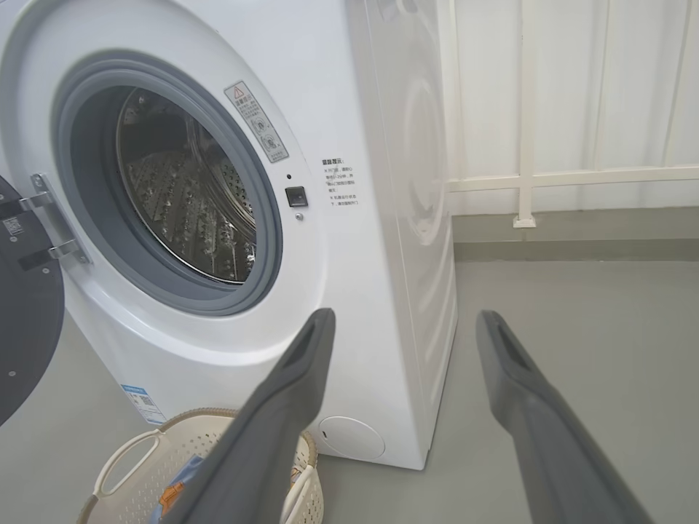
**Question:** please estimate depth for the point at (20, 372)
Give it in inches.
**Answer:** About 21.1 inches.

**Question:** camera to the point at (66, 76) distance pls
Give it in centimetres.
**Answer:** About 45.5 centimetres.

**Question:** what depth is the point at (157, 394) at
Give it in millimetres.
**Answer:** About 693 millimetres.

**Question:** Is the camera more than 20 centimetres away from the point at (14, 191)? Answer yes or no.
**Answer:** Yes.

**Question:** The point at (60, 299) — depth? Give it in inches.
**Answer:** About 22.6 inches.

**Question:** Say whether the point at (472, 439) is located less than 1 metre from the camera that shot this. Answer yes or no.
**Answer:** Yes.

